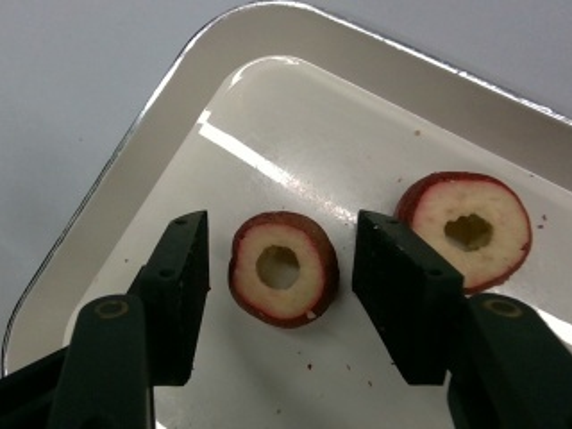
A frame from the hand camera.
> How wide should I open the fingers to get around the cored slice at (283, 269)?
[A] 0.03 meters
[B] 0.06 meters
[A] 0.03 meters
